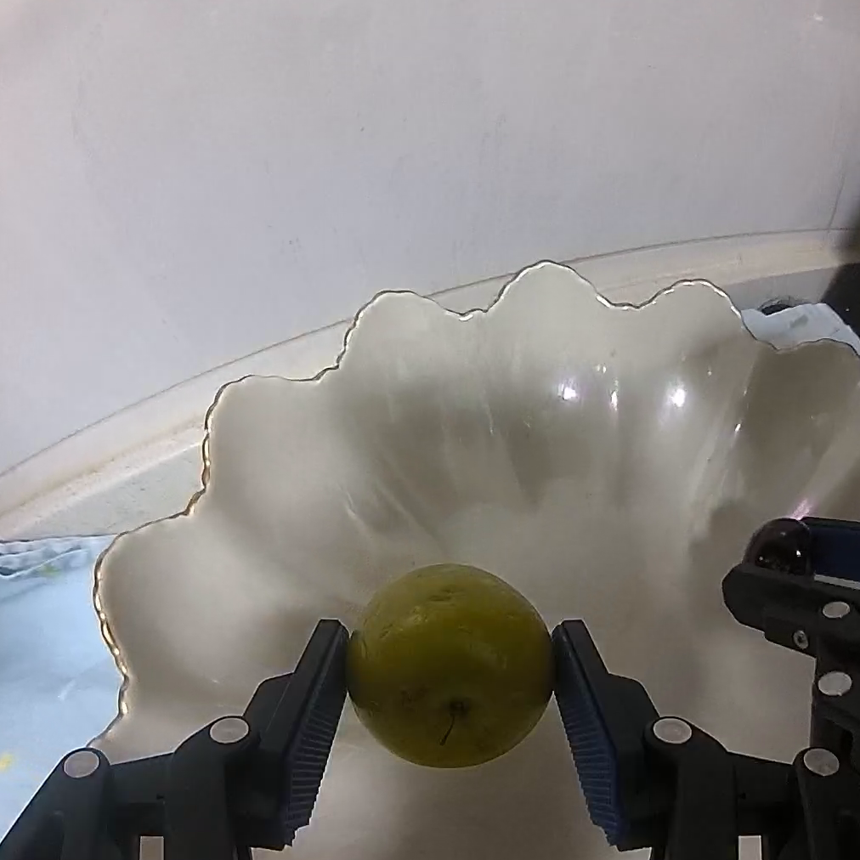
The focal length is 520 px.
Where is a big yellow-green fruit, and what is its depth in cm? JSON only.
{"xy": [448, 655], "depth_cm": 9.8}
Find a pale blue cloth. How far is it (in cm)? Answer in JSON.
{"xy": [14, 617], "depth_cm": 16.9}
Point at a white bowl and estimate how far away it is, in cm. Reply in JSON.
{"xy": [571, 444], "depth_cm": 19.3}
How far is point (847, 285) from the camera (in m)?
0.236
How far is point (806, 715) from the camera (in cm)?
13.5
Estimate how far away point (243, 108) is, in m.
0.112
